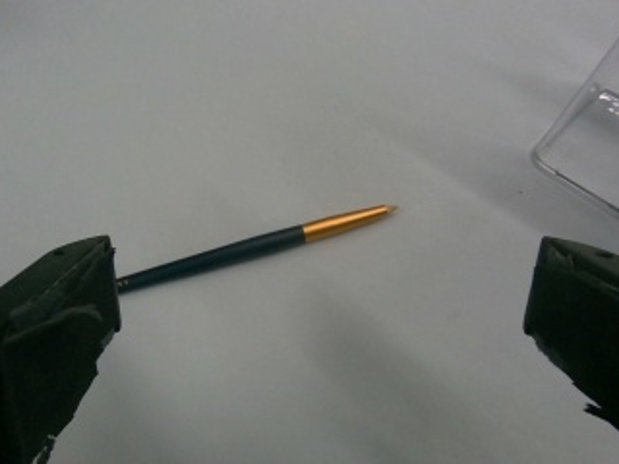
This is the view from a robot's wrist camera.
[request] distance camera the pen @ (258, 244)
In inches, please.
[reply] The pen @ (258, 244) has a depth from the camera of 6.6 inches.
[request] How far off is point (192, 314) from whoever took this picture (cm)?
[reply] Point (192, 314) lies at roughly 16.1 centimeters from the camera.
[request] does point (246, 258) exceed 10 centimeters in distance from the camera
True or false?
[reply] True.
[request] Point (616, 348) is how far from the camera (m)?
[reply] From the viewpoint of this photo, point (616, 348) is 0.072 meters away.
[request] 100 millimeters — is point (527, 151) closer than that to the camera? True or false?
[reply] False.
